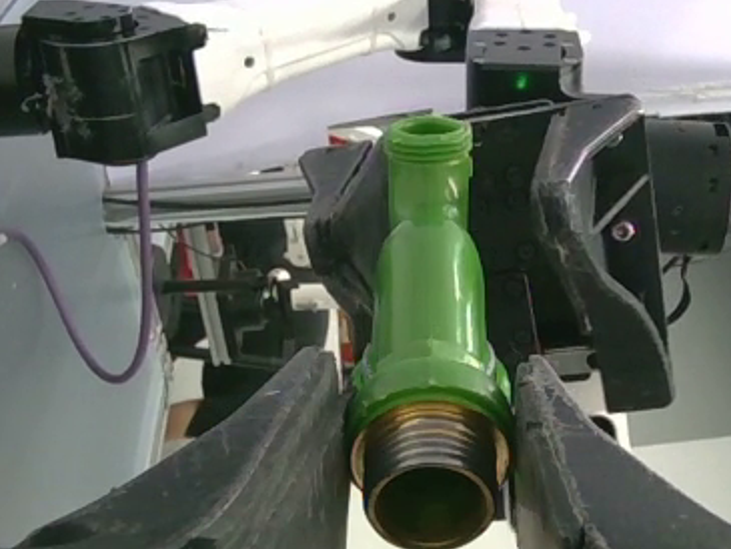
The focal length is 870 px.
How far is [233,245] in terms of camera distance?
1542 mm

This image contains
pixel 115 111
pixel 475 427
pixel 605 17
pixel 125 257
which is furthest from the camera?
pixel 125 257

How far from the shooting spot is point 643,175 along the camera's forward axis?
0.815 ft

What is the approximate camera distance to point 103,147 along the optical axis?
18.87 inches

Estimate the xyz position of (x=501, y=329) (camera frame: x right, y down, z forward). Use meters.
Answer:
(0.045, 0.018, 0.285)

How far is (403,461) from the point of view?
99 millimetres

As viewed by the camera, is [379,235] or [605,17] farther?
[605,17]

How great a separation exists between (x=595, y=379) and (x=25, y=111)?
35.3 cm

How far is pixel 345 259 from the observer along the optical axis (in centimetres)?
20.0

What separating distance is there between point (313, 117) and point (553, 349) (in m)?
0.64

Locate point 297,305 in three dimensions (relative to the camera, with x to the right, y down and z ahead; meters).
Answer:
(-0.119, 0.056, 1.597)

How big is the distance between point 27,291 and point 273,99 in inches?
12.72

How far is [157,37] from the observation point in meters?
0.47

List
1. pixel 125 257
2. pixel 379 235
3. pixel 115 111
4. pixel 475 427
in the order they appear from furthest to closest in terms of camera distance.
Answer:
pixel 125 257
pixel 115 111
pixel 379 235
pixel 475 427

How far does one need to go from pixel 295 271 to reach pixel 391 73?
747 mm

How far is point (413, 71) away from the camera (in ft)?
2.80

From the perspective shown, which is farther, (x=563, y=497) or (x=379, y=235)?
(x=379, y=235)

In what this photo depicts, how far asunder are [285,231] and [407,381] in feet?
4.68

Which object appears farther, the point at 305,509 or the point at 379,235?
the point at 379,235

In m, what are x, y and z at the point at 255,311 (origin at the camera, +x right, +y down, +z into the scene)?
(-0.194, 0.067, 1.595)

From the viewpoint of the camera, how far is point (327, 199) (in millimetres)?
211

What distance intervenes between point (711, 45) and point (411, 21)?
0.43 metres

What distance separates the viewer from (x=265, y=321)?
1623mm
